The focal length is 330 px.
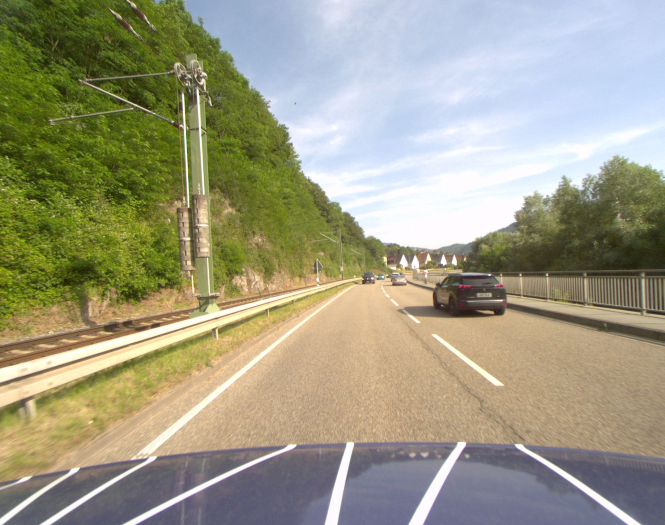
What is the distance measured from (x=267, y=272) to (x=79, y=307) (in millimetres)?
23066

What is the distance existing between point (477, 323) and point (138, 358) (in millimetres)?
9280

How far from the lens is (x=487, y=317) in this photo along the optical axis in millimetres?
9094

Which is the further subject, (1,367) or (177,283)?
(177,283)

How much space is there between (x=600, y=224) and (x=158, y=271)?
148 ft

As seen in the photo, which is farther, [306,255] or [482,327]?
[306,255]

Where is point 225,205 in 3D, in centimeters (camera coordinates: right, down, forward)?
(-1035, -551, 3315)

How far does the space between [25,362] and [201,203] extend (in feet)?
15.7

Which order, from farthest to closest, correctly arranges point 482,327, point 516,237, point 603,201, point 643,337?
point 516,237 > point 603,201 > point 482,327 > point 643,337

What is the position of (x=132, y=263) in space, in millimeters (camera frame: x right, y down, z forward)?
(-9989, 101, 17135)

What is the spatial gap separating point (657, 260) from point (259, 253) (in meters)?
36.8

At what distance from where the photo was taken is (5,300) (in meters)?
11.7

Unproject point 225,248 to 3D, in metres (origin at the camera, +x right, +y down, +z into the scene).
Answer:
(-8.91, -1.14, 28.24)

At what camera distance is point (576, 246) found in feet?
110

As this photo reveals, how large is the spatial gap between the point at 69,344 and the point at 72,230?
7.56m

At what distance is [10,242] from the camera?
12667 mm

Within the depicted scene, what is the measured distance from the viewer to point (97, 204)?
16.9m

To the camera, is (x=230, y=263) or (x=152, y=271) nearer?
(x=152, y=271)

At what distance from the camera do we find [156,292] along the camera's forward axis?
18343 mm

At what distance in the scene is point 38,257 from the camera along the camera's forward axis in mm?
12773

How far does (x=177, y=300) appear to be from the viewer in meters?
19.7

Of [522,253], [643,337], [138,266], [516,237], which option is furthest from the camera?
[522,253]

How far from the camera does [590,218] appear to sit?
36.6m
